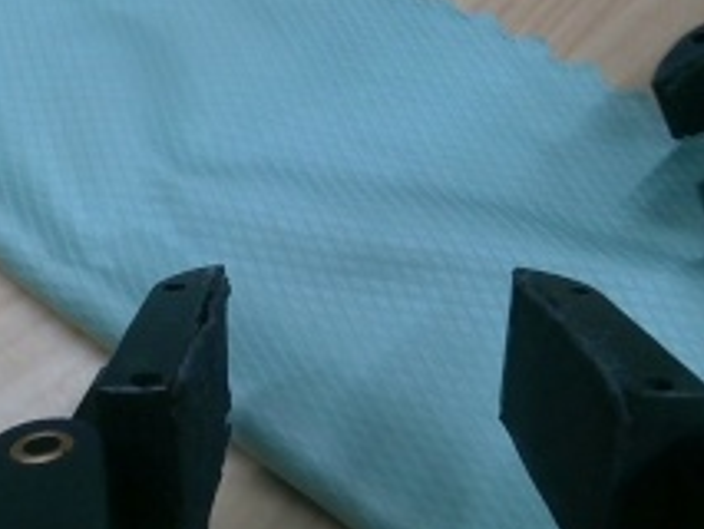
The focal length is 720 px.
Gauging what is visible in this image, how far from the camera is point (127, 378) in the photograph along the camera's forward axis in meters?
0.070

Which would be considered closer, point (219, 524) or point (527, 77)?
point (219, 524)

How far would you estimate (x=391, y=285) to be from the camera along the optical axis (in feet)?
0.461

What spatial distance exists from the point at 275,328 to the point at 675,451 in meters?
0.078

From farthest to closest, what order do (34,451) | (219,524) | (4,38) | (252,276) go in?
1. (4,38)
2. (252,276)
3. (219,524)
4. (34,451)

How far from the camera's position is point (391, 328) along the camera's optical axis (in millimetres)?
136

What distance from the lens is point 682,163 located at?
16.3cm

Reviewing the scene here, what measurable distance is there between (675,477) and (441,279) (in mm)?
76

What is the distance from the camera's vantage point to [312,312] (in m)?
0.135

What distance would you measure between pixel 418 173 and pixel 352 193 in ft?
0.050

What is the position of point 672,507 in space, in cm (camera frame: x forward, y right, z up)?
(7.0, 3.0, -2.3)

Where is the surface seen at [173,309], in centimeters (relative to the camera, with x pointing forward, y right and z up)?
(8.5, -2.2, -0.5)

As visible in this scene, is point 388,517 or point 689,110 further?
point 689,110

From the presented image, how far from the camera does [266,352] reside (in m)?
0.129

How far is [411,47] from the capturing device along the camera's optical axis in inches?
6.90

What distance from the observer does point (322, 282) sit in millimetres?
139

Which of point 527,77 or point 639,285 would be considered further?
point 527,77

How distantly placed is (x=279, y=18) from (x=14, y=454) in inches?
5.46

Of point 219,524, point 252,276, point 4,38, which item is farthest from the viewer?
point 4,38

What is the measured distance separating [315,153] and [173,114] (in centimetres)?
3.4

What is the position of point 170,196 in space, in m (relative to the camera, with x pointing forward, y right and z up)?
(0.146, -0.038, 0.014)

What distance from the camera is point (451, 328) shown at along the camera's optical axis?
0.137 m

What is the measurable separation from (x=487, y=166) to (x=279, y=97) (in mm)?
49
